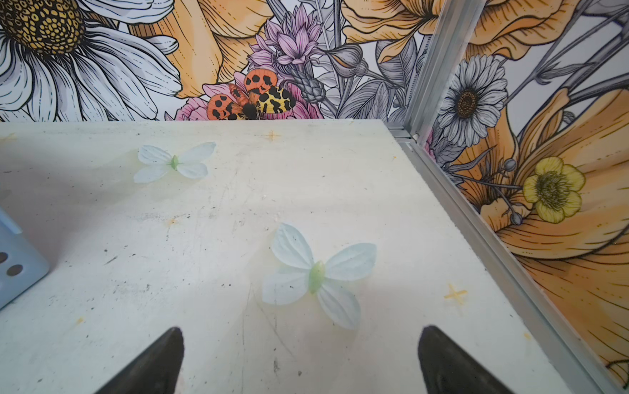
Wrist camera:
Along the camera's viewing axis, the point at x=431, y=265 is 23.7 cm out.
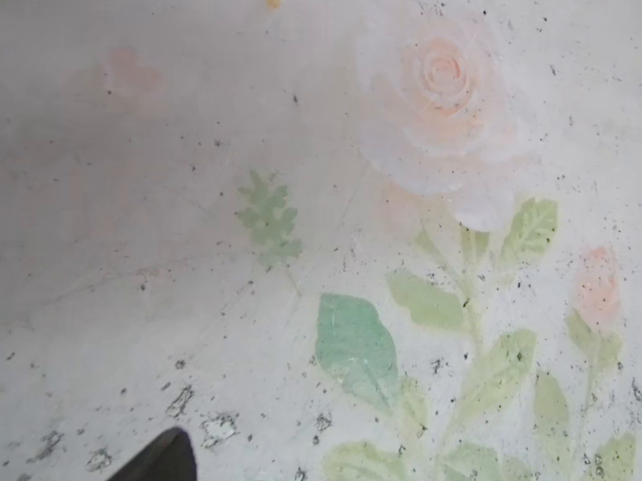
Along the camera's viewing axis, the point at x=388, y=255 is 20.9 cm out.
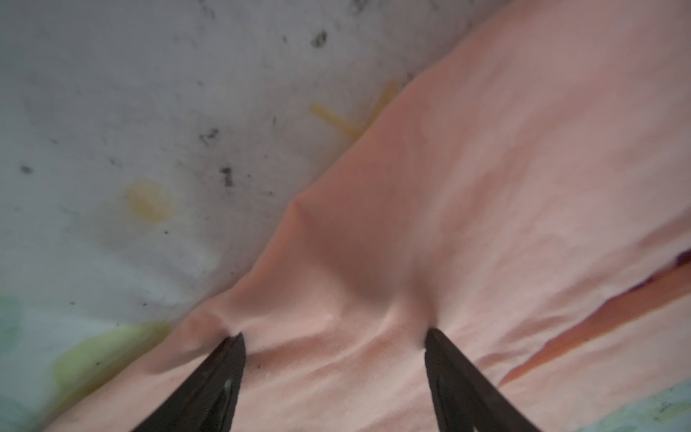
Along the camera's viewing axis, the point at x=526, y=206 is 7.6 cm out.
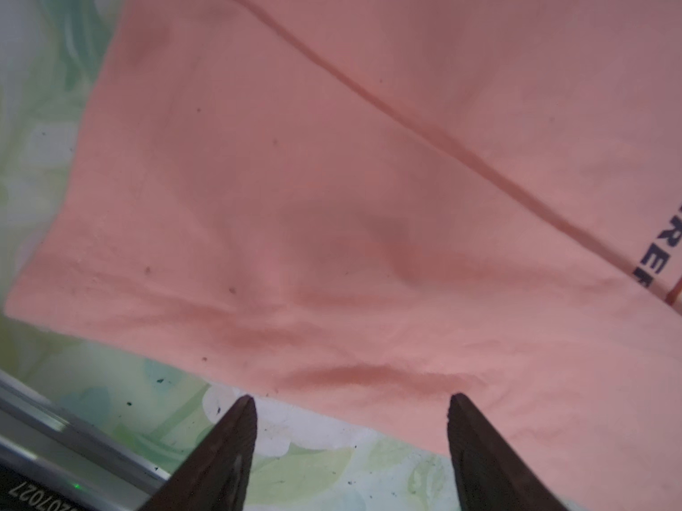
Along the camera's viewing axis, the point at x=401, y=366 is 14.6 cm out.
